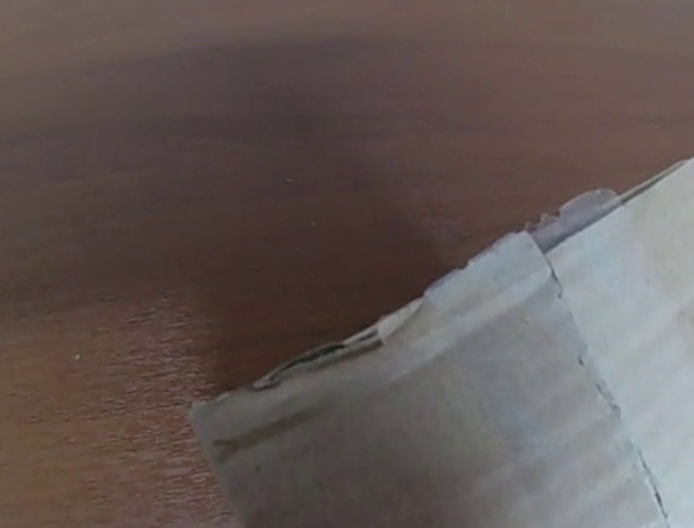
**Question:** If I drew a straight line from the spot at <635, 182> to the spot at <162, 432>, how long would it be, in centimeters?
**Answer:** 29

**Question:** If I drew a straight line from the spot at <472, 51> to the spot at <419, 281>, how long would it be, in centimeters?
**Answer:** 14

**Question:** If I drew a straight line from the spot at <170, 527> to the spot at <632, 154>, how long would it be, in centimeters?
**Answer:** 32

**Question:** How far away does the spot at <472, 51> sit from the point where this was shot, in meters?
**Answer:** 0.33

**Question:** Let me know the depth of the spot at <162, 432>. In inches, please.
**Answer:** 10

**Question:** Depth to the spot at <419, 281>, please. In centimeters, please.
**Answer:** 28

